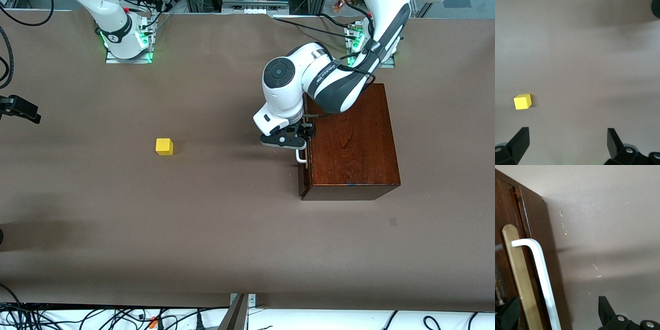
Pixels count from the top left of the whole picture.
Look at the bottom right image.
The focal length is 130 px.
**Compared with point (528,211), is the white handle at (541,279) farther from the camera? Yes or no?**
no

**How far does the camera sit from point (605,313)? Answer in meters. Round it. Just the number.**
0.12

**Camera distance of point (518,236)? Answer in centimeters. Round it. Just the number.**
18

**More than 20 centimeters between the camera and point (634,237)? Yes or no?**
yes

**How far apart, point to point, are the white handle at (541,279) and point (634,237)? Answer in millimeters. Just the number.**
217

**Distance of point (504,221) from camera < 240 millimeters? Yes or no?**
yes

